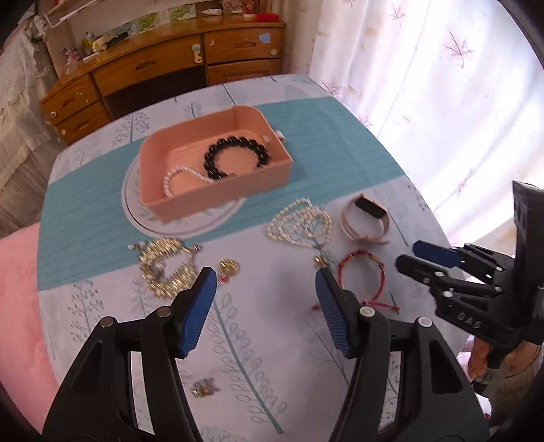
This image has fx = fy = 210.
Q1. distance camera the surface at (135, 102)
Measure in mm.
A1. 714 millimeters

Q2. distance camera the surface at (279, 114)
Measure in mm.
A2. 351 millimeters

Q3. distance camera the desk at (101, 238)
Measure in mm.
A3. 225 millimeters

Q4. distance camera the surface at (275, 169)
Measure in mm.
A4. 231 millimeters

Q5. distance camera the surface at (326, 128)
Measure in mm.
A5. 340 millimeters

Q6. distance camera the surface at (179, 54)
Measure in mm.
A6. 604 millimeters

